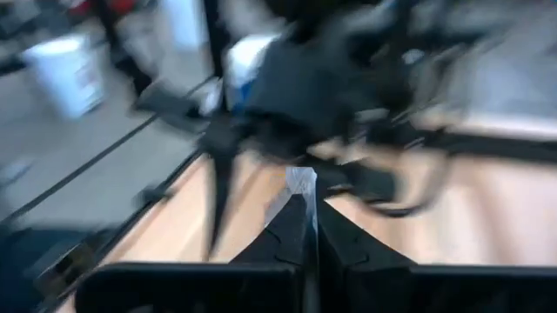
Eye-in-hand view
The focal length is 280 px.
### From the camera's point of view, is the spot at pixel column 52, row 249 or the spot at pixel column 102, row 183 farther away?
spot at pixel column 102, row 183

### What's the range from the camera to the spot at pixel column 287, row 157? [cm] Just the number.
19.6

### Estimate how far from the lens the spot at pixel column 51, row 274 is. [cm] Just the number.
31.8

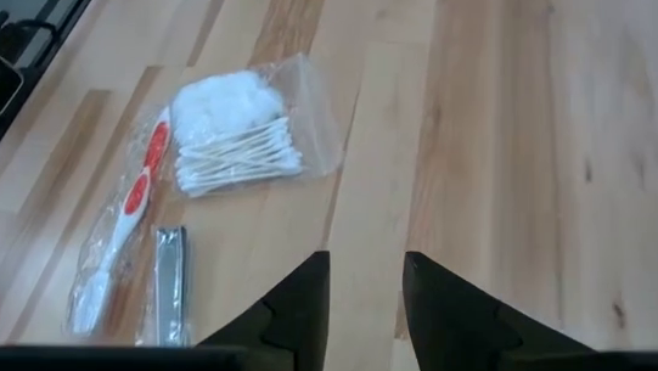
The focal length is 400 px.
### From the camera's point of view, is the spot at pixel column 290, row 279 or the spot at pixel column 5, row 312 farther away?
spot at pixel column 5, row 312

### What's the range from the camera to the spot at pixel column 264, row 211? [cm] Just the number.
23.7

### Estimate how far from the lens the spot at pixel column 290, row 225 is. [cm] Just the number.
22.9

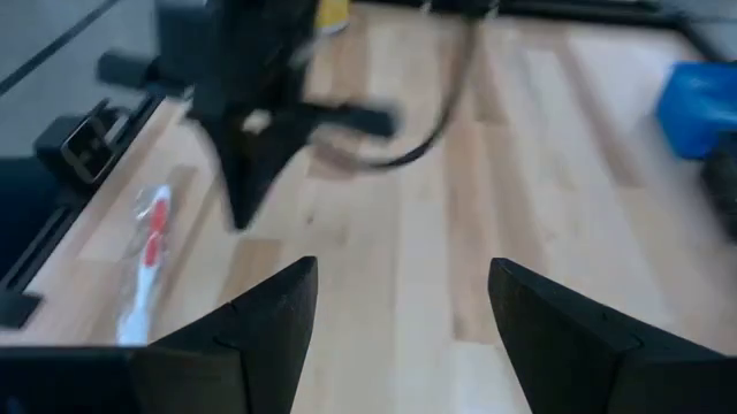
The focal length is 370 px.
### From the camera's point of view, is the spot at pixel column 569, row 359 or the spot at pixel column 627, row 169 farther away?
spot at pixel column 627, row 169

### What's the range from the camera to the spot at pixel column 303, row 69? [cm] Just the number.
23.5

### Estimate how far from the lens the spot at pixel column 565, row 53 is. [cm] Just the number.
54.7

